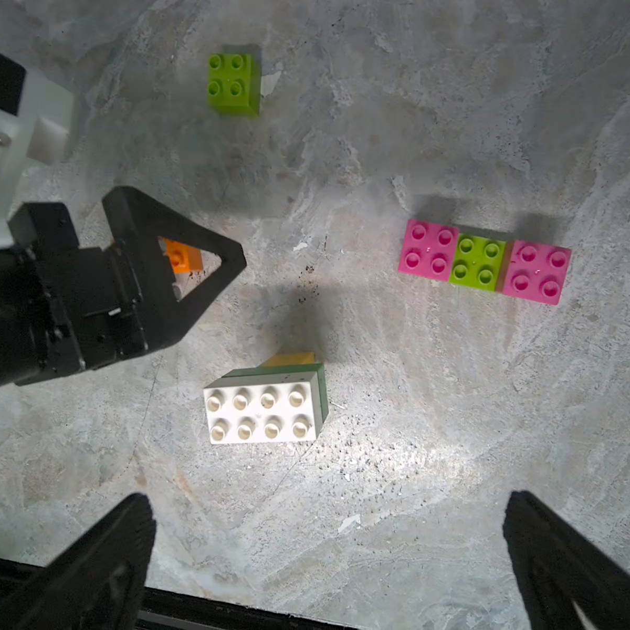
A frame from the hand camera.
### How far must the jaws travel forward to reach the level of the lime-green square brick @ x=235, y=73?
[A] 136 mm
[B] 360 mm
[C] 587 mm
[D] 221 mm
D

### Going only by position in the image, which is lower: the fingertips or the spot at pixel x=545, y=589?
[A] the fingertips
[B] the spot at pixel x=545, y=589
B

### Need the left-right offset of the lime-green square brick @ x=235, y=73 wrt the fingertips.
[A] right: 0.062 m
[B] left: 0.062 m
B

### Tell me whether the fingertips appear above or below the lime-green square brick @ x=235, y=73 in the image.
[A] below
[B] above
A

